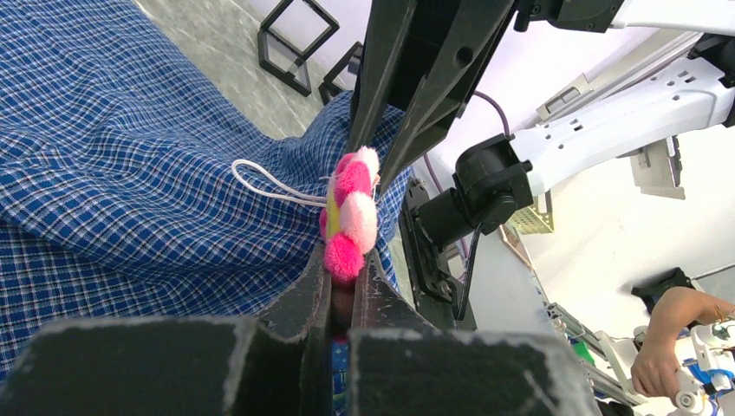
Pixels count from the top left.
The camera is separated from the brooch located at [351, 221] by 11.0 centimeters.
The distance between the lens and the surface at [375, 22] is 18.0 centimeters.
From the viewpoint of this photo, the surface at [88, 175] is 18.5 centimeters away.
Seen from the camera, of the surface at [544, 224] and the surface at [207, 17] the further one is the surface at [544, 224].
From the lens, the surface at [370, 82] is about 18.3 centimeters away.
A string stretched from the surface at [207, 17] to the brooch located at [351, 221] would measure 37.4 centimeters.
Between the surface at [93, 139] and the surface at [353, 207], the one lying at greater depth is the surface at [93, 139].
